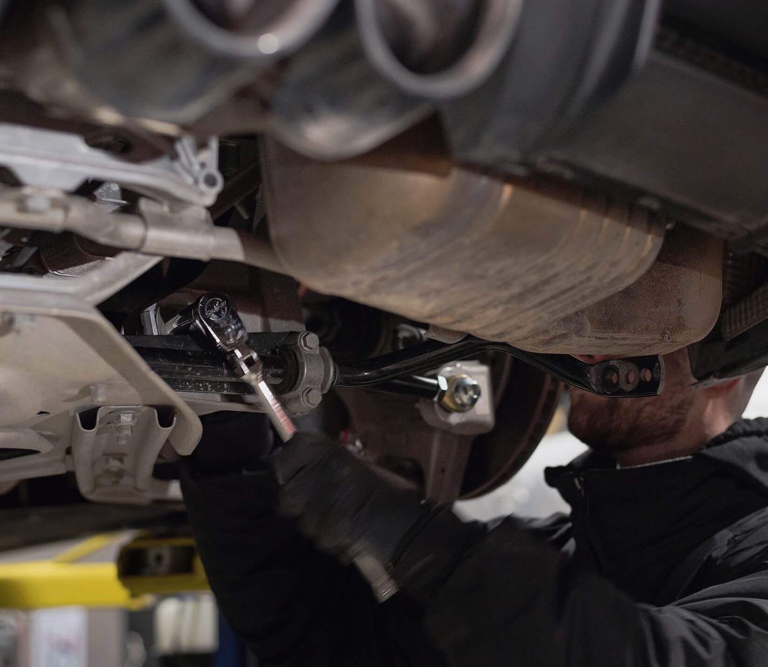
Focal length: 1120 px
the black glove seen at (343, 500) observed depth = 89.9 centimetres.
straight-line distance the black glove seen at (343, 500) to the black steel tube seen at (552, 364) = 21.4 centimetres.
